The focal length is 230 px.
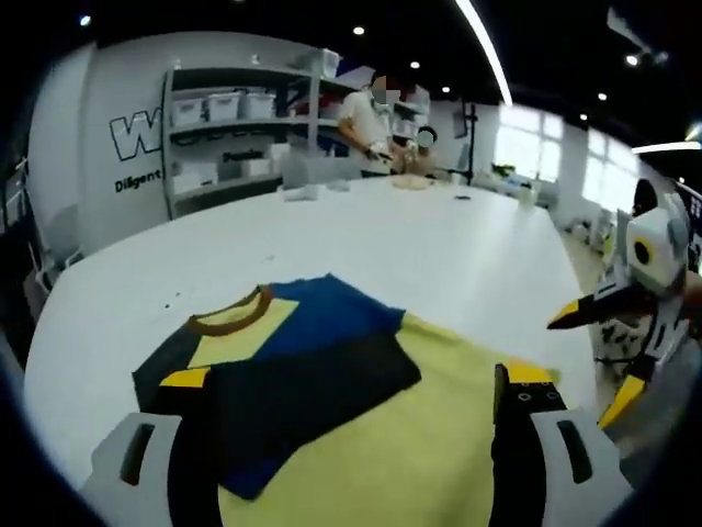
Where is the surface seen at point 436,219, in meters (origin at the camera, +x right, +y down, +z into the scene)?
(0.259, -0.142, 0.714)

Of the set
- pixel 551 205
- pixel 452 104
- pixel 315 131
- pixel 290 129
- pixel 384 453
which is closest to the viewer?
pixel 384 453

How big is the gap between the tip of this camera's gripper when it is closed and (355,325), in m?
0.156

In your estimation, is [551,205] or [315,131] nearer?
[315,131]

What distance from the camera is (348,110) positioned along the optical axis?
4.686 ft

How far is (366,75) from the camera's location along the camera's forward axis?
3.168 metres

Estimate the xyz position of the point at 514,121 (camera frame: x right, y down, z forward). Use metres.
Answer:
(3.532, -3.141, 3.543)

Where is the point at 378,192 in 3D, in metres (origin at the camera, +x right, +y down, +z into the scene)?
(0.108, -0.327, 1.048)

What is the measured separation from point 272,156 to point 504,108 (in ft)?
16.603

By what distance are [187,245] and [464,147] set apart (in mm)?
2037

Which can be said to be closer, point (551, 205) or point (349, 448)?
point (349, 448)

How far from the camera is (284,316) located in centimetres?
28.7

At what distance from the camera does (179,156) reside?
167.1 centimetres

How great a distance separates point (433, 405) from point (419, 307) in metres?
0.156

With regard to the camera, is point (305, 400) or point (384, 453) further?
point (305, 400)

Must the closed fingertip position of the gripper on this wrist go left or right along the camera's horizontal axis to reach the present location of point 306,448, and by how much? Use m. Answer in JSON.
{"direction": "left", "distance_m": 0.038}

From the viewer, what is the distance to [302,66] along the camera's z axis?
2018 mm

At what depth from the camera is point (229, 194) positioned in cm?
218.9

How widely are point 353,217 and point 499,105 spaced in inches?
219.24

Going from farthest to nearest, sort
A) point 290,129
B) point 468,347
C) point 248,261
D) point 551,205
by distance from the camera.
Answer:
point 551,205 → point 290,129 → point 248,261 → point 468,347

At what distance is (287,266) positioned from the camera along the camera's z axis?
41.3 cm

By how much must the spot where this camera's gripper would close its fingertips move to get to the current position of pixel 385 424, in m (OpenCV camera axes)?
(0.029, 0.092, 0.045)

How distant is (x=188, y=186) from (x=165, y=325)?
1.774 metres

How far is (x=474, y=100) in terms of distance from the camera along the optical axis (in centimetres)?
385.4

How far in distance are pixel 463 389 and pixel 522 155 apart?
558.8 centimetres

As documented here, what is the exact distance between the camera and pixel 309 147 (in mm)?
2249

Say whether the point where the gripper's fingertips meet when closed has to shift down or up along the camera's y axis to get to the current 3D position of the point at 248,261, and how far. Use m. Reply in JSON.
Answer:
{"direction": "up", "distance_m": 0.053}
